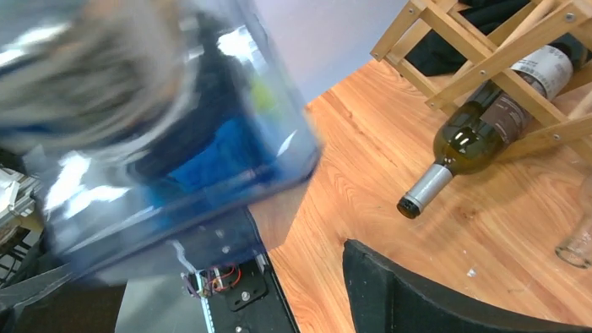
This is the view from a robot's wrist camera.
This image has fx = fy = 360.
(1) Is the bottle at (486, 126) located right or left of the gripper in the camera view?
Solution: right
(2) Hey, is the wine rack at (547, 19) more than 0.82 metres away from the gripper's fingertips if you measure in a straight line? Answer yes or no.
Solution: no
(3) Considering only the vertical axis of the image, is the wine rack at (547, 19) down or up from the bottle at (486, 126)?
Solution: up
